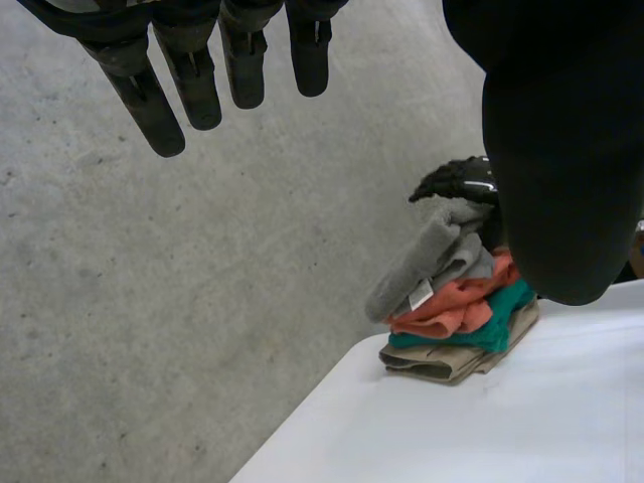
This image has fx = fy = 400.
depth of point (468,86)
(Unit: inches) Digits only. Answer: 83.3
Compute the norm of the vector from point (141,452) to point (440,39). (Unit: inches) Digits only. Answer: 86.2
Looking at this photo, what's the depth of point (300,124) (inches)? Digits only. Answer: 41.2
